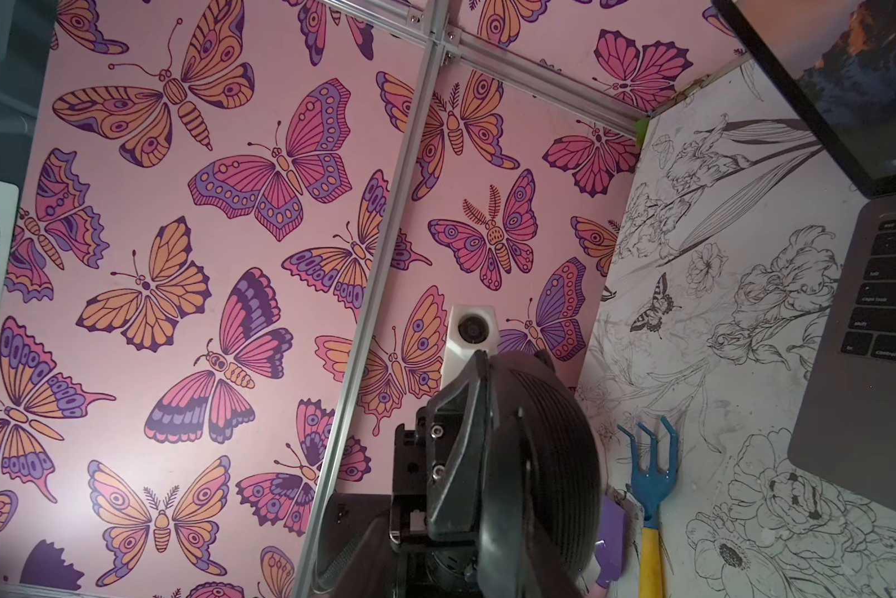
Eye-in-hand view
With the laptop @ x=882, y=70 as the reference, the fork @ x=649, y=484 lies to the left in the picture.
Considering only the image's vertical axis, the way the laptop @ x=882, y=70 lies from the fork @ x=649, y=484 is up.
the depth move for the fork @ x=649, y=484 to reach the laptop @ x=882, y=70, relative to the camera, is closer
